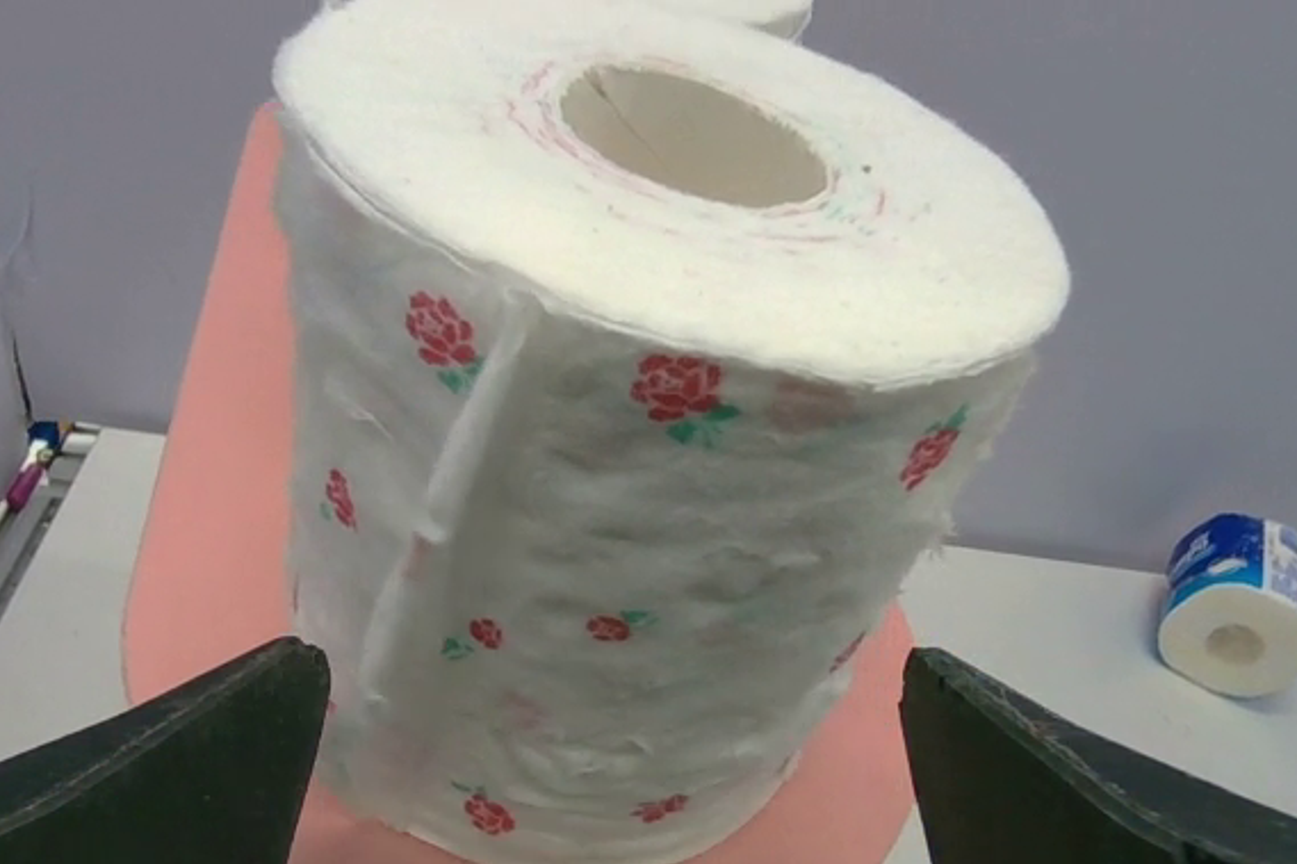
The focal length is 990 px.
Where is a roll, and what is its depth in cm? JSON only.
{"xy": [678, 313], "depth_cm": 10.0}
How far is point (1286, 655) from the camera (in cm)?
75.2
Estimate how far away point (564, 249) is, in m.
0.103
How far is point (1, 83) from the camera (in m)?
0.565
